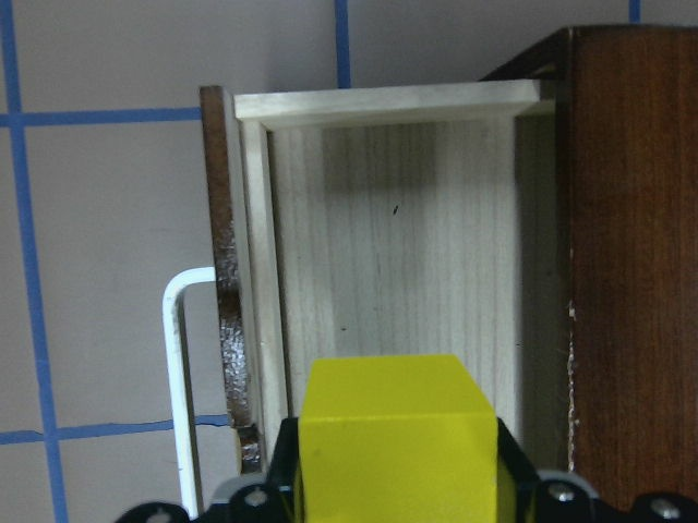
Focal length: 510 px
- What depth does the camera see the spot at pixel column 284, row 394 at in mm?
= 262
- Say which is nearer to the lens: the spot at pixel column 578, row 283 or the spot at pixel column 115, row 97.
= spot at pixel column 578, row 283
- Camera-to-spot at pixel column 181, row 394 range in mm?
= 264
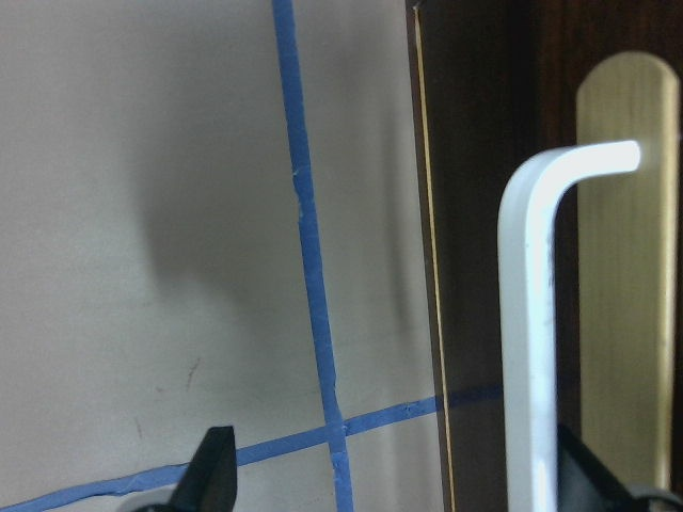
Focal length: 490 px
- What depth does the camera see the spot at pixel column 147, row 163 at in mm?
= 236
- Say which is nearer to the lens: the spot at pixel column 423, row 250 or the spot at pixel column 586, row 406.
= spot at pixel column 586, row 406
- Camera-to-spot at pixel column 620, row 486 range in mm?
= 111
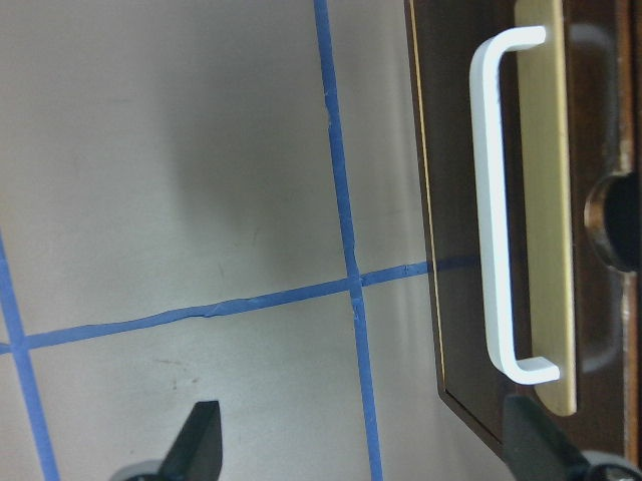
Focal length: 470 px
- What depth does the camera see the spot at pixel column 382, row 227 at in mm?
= 370
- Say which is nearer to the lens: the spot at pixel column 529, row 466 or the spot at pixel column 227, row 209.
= spot at pixel column 529, row 466
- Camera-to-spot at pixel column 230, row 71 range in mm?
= 328
